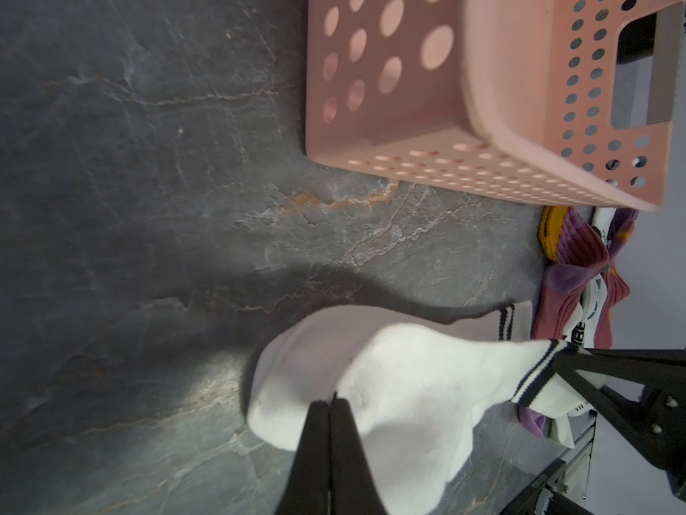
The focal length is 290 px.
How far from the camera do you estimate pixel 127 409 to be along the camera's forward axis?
9.5 cm

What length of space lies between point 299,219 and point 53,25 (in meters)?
0.10

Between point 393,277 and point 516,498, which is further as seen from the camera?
point 516,498

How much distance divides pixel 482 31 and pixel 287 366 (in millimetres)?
121

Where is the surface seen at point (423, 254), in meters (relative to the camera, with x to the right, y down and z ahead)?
(0.052, -0.002, 0.194)

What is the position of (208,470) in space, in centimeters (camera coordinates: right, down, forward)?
(-5.5, 8.1, 11.5)

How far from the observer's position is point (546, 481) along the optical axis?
404 millimetres

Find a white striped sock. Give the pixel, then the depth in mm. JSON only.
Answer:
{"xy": [409, 384], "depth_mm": 154}

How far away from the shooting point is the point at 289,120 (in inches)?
4.87

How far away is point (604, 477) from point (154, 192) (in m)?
0.88

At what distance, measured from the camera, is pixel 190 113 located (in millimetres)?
99

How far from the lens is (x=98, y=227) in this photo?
0.09 m

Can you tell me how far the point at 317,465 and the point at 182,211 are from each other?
8.6 centimetres

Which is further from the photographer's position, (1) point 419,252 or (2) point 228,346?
(1) point 419,252

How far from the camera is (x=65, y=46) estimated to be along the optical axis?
3.00 inches

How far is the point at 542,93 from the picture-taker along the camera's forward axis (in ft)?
0.93

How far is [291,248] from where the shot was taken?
13.0cm

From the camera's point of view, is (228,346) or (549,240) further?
(549,240)
